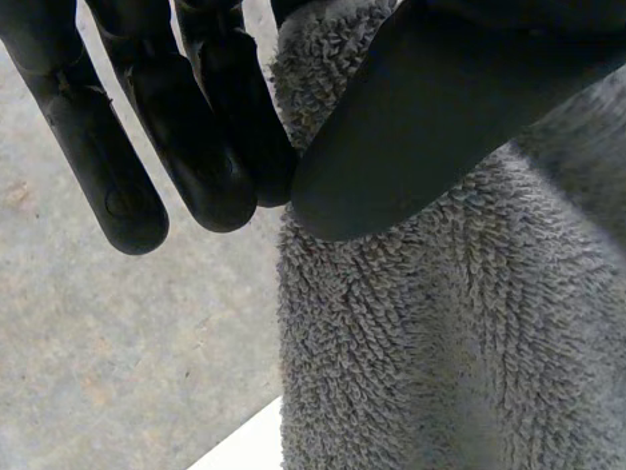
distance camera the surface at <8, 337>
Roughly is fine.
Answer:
624 millimetres
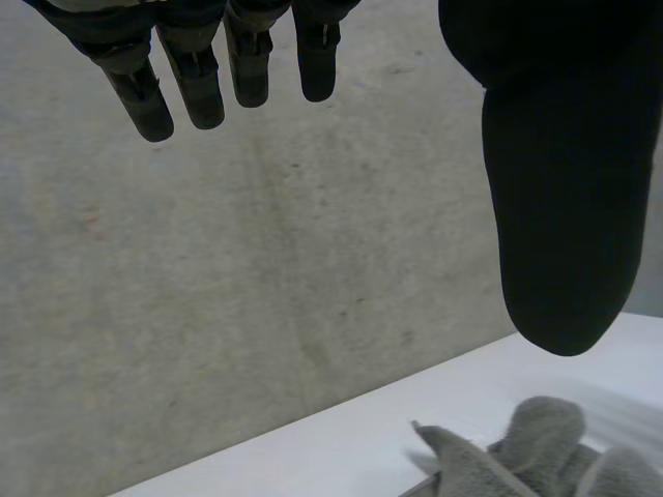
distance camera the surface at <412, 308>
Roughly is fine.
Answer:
783 millimetres
